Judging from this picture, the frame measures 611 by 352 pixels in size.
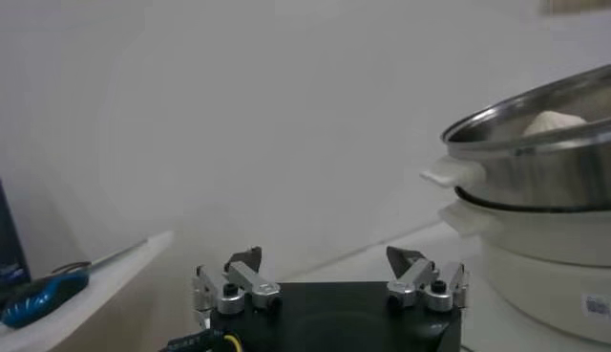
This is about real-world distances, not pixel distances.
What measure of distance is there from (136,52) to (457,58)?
64.5cm

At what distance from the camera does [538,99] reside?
1.491 feet

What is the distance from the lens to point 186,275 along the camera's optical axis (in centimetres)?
70.6

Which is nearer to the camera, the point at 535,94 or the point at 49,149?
the point at 535,94

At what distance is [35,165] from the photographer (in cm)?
66.8

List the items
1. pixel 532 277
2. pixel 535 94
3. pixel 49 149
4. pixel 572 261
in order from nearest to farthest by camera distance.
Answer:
pixel 572 261 → pixel 532 277 → pixel 535 94 → pixel 49 149

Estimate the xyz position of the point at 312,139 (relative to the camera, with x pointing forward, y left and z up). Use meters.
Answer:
(0.654, -0.014, 0.087)

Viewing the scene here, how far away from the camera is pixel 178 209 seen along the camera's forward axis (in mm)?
680

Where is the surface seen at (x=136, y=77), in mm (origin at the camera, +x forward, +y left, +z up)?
(634, 342, 209)

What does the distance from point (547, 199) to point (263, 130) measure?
49.8cm

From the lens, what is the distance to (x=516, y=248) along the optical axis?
315mm

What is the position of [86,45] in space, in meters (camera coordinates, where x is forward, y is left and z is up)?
(0.626, 0.440, 0.271)

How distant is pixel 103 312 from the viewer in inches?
28.63

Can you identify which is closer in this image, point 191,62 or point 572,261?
point 572,261

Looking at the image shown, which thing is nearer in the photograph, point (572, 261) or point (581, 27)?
point (572, 261)

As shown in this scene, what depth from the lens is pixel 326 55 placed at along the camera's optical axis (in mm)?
627

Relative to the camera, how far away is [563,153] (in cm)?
24.9

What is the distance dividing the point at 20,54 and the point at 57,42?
82mm

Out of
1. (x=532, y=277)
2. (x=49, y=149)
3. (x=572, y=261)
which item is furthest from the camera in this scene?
(x=49, y=149)

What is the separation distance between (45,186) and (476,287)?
846mm

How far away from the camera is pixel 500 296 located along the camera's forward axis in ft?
1.299

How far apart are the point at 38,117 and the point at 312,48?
1.925 feet

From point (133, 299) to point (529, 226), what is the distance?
77.6cm
